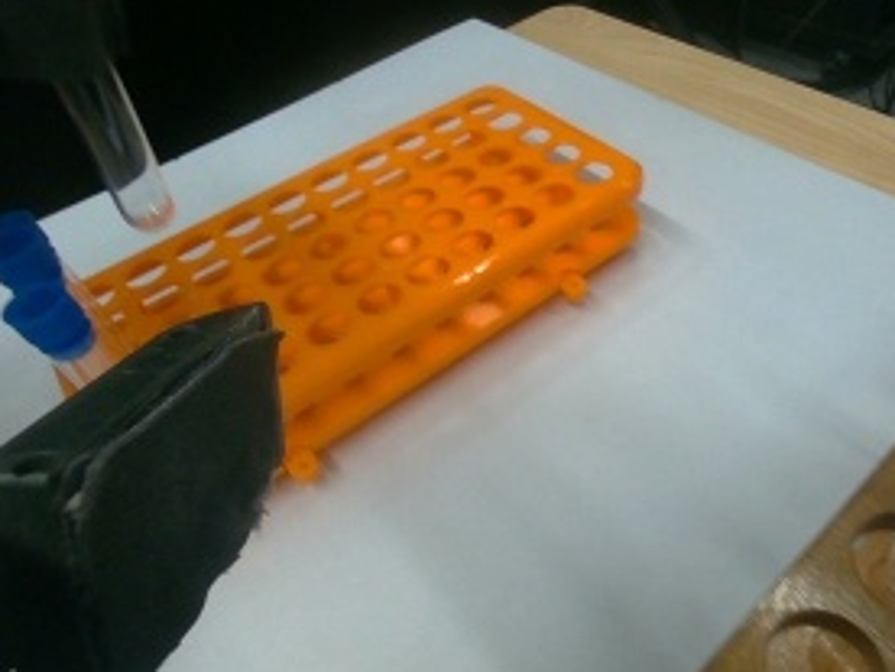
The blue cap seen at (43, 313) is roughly 15 mm across.
